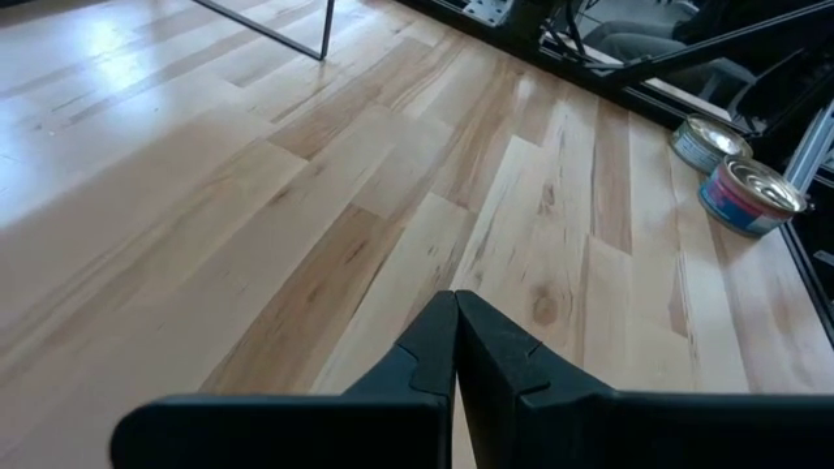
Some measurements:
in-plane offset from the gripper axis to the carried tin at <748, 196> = Right 31.5 centimetres and down 4.7 centimetres
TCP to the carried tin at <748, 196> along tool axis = 30.7 centimetres
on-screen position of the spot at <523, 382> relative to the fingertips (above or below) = Below
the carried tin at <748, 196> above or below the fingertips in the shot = Above
